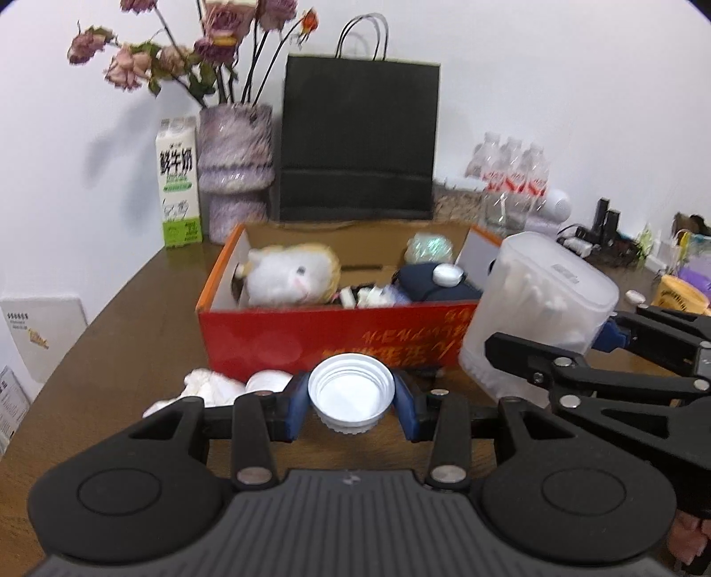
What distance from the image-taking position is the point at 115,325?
0.309m

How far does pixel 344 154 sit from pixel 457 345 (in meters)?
0.374

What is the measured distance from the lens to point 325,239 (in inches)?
17.26

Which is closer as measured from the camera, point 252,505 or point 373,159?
point 252,505

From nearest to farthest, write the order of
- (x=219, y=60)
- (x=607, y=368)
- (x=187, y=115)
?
(x=607, y=368)
(x=219, y=60)
(x=187, y=115)

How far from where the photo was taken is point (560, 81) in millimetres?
544

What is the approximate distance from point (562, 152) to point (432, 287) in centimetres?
61.8

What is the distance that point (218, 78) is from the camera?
0.396 m

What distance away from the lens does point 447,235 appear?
0.460 m

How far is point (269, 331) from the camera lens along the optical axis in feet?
0.742

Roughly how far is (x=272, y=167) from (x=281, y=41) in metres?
0.263

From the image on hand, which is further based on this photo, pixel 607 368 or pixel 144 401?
pixel 607 368

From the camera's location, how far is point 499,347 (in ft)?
0.489

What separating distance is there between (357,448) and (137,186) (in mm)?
672

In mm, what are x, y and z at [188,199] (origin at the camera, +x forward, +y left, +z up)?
(514, 288, 171)

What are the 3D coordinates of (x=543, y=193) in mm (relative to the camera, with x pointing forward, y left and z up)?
(628, -426, 232)

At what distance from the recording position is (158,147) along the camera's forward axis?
1.482 ft

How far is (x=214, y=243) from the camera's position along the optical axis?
55.3 cm

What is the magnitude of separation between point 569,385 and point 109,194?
811 millimetres

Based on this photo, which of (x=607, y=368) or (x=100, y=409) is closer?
(x=100, y=409)

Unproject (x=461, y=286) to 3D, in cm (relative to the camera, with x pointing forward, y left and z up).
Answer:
(34.3, -11.6, 1.2)

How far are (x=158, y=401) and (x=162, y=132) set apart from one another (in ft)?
1.538

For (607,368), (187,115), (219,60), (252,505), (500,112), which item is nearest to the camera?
(252,505)
